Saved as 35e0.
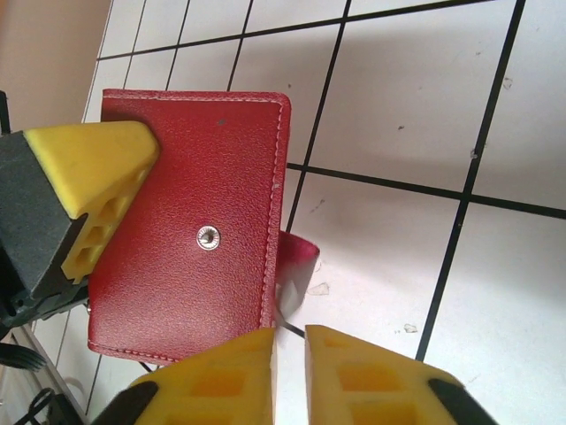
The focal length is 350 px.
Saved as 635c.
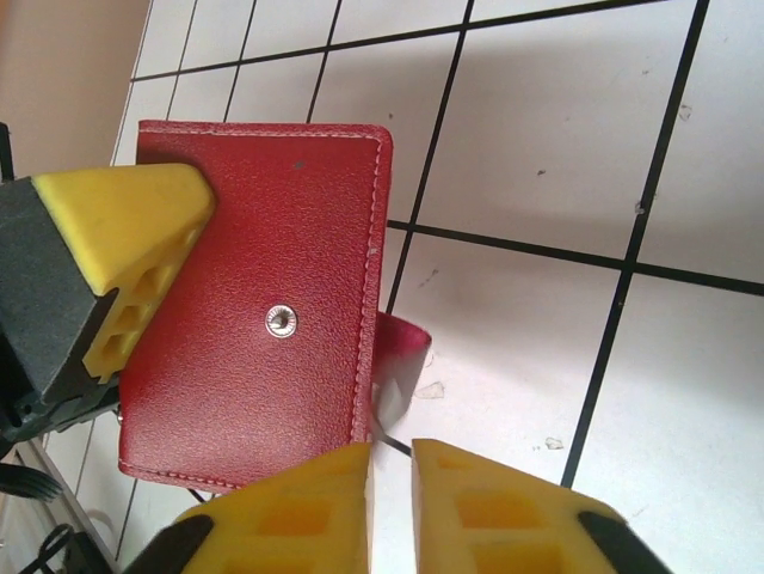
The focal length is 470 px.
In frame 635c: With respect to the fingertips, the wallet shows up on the left side of the frame.
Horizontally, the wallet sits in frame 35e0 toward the left.
